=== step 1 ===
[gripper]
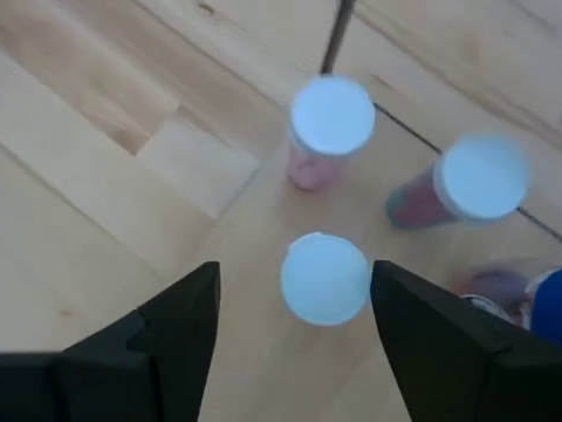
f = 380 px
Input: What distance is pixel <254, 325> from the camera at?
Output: 0.204 metres
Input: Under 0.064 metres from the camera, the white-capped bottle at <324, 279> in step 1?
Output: No
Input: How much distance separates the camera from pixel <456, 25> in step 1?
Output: 0.242 metres
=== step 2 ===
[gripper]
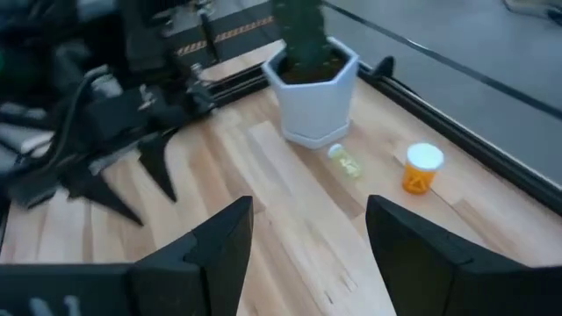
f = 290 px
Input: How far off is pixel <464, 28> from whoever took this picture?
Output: 2.413 metres
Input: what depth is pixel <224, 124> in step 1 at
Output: 0.227 metres
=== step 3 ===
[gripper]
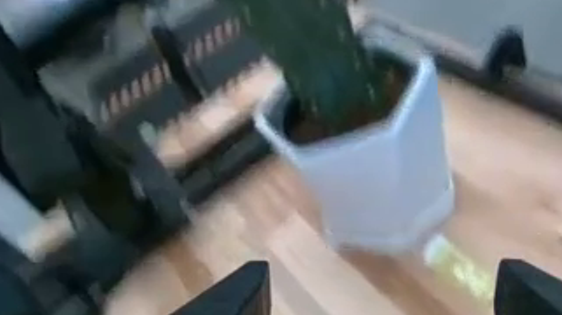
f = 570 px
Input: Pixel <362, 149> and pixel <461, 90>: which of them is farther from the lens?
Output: Pixel <461, 90>
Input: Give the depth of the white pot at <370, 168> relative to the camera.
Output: 0.417 metres
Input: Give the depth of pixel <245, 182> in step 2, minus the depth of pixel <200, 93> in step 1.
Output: 0.251 metres
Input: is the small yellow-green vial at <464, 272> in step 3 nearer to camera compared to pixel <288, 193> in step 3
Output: Yes
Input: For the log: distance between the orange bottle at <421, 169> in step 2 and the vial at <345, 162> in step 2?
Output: 0.129 metres
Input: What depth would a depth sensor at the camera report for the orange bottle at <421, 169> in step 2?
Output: 0.370 metres
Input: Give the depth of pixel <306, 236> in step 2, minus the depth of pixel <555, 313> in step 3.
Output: 0.323 metres
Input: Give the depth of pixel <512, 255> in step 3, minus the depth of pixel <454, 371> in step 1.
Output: 0.361 metres
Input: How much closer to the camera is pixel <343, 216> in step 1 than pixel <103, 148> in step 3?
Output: 0.341 metres
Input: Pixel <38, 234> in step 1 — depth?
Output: 0.213 metres
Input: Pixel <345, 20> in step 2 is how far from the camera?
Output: 2.856 metres
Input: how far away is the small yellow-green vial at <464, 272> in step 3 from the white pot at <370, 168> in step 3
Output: 0.116 metres
